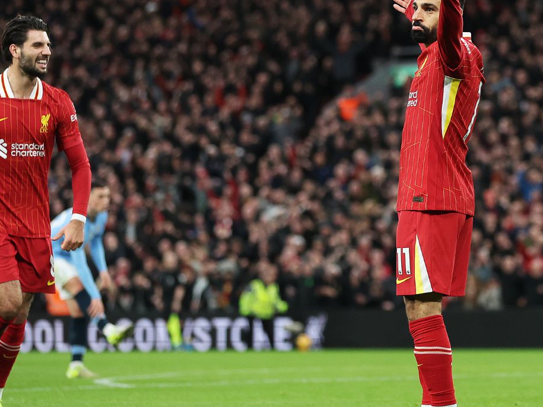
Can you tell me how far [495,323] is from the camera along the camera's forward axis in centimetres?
2277

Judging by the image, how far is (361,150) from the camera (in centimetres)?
2573

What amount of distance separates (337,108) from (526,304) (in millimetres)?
7815

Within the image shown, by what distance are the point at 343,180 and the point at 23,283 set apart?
17370 millimetres

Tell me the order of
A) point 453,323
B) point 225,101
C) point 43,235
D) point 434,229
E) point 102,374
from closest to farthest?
point 434,229 → point 43,235 → point 102,374 → point 453,323 → point 225,101

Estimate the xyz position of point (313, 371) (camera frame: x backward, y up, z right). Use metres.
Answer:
(-16.43, -2.20, 0.54)

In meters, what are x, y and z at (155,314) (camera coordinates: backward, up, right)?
(-24.39, -2.16, -2.24)

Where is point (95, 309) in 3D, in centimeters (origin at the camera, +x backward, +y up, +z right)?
(-1432, -121, -201)

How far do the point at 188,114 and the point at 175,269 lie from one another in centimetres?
514

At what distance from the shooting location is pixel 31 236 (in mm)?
8769

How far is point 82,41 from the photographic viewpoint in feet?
102

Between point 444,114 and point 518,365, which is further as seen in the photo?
point 518,365

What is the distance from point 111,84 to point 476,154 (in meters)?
9.67

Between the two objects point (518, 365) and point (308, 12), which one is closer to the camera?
point (518, 365)

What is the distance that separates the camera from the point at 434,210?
24.1ft

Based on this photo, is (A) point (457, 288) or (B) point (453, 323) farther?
(B) point (453, 323)

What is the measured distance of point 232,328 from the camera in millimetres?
24191

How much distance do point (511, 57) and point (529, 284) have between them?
5.53 meters

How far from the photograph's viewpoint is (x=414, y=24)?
749cm

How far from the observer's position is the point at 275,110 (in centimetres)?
2871

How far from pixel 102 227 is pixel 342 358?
6.19 m

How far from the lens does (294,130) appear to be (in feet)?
92.6

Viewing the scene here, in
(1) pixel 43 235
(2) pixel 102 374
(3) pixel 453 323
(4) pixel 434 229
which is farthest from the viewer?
(3) pixel 453 323
